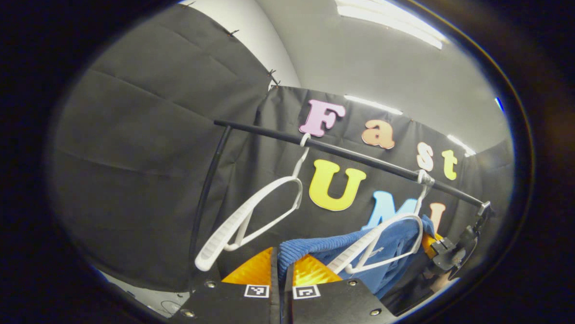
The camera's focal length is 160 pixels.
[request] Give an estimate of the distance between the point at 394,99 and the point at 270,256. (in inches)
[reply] Roughly 120.7 in.
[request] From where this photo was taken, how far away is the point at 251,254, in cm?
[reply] Roughly 78.8 cm.
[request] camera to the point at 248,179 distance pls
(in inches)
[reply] Roughly 38.2 in.
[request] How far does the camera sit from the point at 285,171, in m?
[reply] Roughly 0.998 m.
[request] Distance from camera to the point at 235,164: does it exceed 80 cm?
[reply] Yes.
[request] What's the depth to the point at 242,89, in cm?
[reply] Roughly 96.4 cm.
